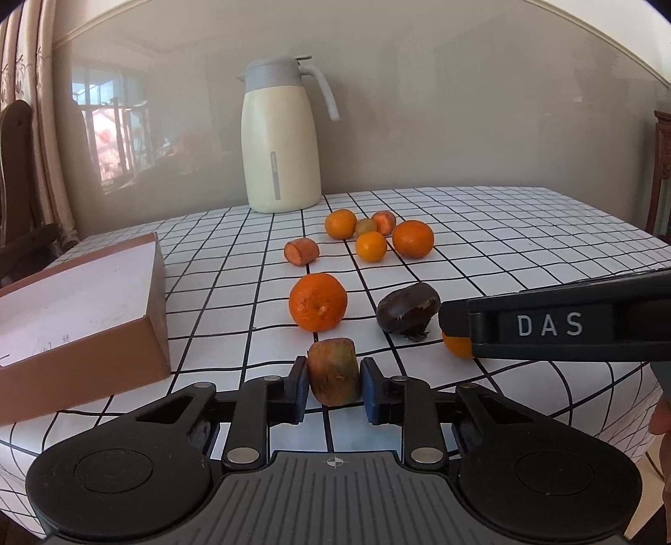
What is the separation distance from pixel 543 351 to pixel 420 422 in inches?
1.60

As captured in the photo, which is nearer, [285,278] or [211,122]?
[285,278]

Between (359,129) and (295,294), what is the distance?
502mm

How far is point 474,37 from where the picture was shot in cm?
48.3

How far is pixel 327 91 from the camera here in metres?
0.438

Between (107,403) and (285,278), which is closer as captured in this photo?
(107,403)

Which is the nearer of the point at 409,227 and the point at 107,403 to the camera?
the point at 107,403

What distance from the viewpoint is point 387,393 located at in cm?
10.0

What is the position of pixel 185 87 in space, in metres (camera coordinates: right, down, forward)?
(-0.306, -0.413, 0.486)

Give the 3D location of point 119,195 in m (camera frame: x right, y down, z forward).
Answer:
(-0.489, -0.215, 0.563)

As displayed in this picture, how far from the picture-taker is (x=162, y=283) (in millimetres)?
275

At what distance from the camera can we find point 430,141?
59.8 centimetres

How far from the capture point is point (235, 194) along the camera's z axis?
0.605m

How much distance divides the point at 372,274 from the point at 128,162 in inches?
23.88

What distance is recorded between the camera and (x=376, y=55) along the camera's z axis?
1.652 ft

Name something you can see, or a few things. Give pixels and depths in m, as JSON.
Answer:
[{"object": "larger orange", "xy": [318, 301], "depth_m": 0.196}, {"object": "open brown box", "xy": [80, 310], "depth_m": 0.250}, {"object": "cream thermos jug", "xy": [281, 138], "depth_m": 0.445}]

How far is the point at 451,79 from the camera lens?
1.754 feet

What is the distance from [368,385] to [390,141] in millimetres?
595
